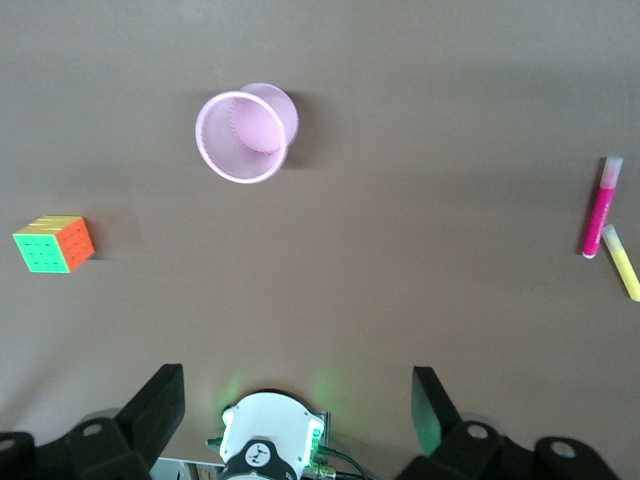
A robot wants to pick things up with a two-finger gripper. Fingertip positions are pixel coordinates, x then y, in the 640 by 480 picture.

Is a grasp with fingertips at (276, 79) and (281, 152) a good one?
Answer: No

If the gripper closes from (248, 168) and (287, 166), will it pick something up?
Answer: No

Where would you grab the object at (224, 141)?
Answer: [[249, 71], [266, 144]]

